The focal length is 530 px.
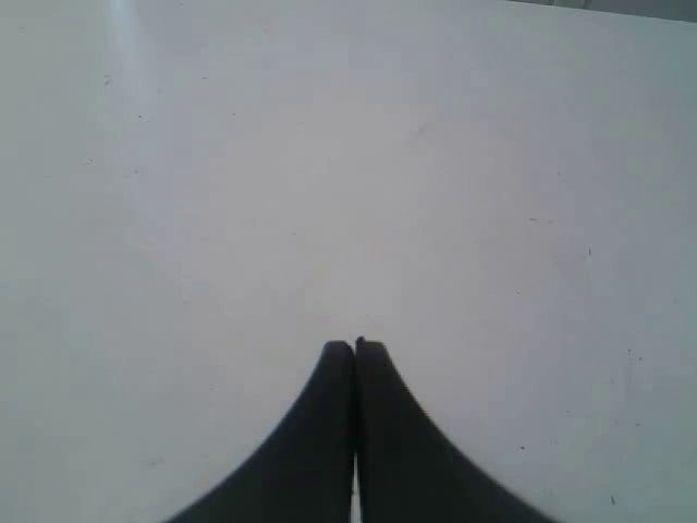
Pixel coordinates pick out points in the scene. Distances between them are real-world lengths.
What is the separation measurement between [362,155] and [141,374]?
221mm

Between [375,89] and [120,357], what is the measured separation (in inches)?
12.61

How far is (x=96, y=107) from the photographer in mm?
411

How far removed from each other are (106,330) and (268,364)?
81 mm

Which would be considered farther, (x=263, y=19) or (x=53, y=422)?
(x=263, y=19)

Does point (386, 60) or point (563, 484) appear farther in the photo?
point (386, 60)

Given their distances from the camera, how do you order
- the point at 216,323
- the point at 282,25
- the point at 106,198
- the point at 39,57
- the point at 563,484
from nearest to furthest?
the point at 563,484
the point at 216,323
the point at 106,198
the point at 39,57
the point at 282,25

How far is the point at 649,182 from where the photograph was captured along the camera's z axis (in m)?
0.393

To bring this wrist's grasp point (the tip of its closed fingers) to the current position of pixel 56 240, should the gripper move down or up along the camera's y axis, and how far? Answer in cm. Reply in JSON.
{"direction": "up", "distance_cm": 3.0}

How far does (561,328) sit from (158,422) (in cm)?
20.5

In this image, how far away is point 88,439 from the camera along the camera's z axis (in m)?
0.223

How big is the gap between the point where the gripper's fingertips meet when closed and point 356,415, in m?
0.029

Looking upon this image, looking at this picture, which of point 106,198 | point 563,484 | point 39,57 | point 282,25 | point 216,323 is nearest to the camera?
point 563,484

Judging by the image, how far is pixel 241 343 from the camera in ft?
0.863

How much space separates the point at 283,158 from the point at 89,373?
0.643ft

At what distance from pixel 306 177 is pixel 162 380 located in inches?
6.84

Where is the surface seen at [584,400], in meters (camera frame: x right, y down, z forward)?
(0.112, 0.077, 0.256)

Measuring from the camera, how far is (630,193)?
0.383 m

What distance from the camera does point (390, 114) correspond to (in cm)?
44.4

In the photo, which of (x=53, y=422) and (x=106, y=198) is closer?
(x=53, y=422)

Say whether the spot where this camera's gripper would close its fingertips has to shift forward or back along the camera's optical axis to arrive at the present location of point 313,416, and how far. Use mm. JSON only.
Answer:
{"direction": "back", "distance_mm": 35}

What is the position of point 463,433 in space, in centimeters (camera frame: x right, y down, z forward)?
(5.2, 8.7, 23.8)

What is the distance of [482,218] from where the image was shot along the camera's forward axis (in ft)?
1.156

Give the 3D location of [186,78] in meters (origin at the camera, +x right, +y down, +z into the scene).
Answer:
(-0.136, -0.135, 0.459)

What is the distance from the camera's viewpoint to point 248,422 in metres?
0.234

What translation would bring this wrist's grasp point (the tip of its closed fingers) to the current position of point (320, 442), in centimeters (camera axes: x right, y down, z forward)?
(-0.5, -0.3, -4.3)

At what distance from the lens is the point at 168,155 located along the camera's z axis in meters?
0.375
